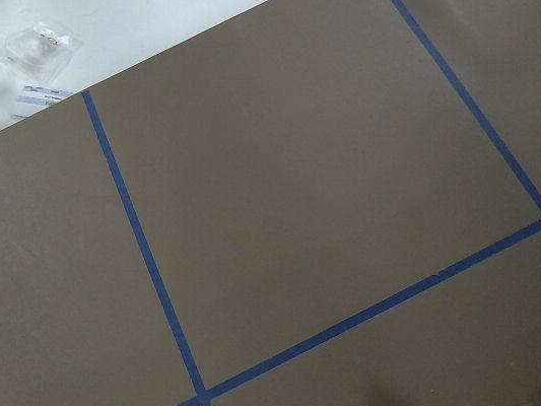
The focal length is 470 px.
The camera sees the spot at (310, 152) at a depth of 21.4 inches.
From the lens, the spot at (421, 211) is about 19.9 inches away.
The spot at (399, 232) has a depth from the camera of 19.8 inches.
